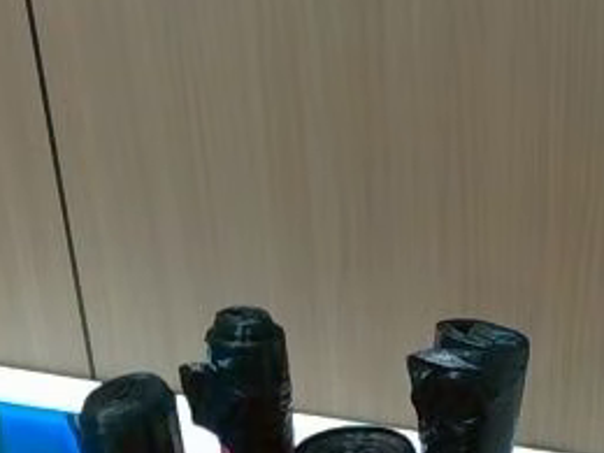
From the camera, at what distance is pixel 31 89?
2.413 feet

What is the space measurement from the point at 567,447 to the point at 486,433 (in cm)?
23.6

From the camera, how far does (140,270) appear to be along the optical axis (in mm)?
740

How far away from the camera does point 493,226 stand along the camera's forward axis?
1.963ft

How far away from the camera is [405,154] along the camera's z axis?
0.614 metres

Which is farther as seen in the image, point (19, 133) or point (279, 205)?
point (19, 133)

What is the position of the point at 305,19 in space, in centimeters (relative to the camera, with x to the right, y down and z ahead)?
(0.4, -13.5, 62.0)

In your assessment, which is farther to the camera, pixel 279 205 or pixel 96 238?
pixel 96 238

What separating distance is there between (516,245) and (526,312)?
48 millimetres

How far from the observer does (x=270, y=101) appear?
64.8 cm

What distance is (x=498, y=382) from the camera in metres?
0.408

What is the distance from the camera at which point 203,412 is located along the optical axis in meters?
0.464

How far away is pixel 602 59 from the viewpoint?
0.538 m

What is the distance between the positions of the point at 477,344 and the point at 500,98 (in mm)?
213

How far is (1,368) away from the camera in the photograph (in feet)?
2.731

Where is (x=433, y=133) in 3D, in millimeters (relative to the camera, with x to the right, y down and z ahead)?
(86, -61, 600)

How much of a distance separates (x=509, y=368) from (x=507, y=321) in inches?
8.24

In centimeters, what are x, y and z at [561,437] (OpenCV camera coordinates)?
(18.2, 14.9, 61.9)

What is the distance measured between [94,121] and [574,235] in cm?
36.6

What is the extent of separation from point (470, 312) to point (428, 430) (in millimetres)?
208
